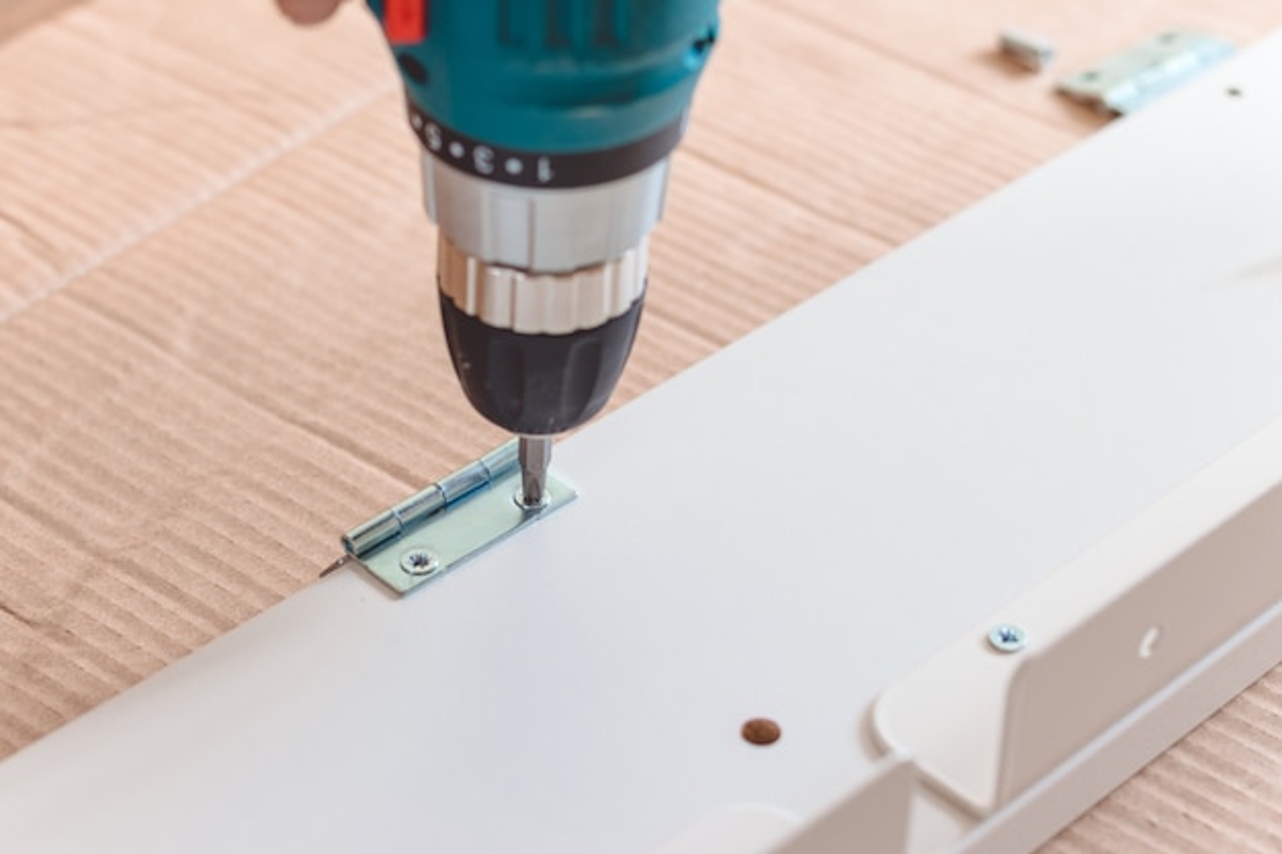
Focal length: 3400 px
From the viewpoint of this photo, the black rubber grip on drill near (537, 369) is 63.4 centimetres away.
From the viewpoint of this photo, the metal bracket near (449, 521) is 69.6 centimetres away.
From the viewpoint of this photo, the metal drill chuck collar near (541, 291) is 62.0 centimetres away.
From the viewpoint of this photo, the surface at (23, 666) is 70.4 centimetres away.
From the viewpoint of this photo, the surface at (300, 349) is 80.4 centimetres away.
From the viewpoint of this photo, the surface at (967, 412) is 72.1 centimetres away.
